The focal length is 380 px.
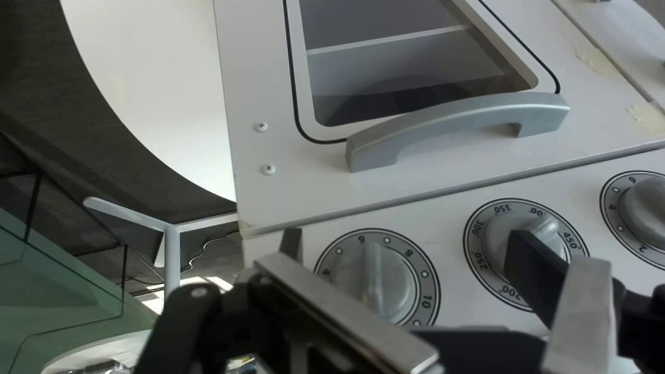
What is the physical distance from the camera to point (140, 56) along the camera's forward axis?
48.5 centimetres

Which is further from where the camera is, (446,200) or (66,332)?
(66,332)

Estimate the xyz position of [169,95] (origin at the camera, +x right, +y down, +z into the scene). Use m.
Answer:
(-0.234, -0.132, 0.541)

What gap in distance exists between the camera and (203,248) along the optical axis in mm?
2449

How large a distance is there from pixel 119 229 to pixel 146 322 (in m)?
0.606

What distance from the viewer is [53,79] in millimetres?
1299

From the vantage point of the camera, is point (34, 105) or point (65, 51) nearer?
point (65, 51)

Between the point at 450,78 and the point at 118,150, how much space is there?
1.680 meters

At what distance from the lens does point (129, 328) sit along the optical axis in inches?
84.80

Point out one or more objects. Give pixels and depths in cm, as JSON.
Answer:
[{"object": "oven handle", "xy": [456, 117], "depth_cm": 19.4}, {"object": "end knob", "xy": [377, 278], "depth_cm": 16.2}]

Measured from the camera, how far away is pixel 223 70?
0.847ft

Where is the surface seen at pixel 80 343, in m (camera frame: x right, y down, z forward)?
(-1.378, 0.839, 2.070)

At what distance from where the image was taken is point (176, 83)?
527mm

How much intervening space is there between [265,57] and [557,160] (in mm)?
195

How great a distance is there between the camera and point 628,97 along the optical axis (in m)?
0.237

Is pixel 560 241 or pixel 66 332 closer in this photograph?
pixel 560 241

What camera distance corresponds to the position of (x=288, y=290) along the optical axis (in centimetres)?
9.9

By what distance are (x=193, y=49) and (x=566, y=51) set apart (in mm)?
417
